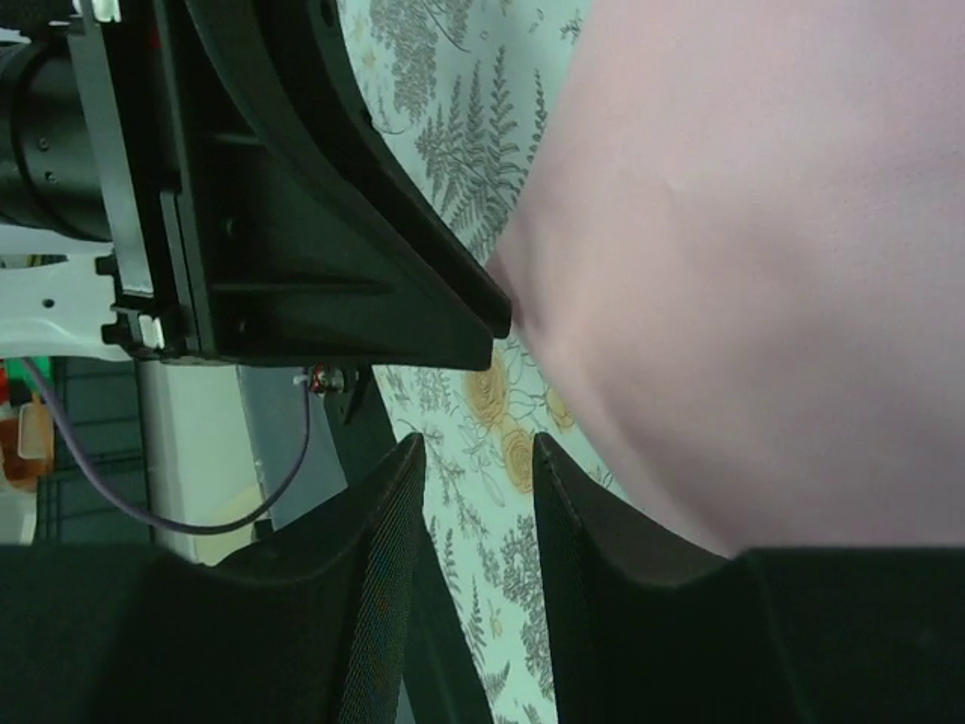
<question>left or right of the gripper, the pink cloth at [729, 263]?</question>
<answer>right</answer>
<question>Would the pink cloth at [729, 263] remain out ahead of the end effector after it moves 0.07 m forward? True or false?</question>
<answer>false</answer>
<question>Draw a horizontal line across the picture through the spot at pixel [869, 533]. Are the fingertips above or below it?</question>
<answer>above</answer>
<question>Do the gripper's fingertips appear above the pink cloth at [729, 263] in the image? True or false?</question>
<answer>false</answer>
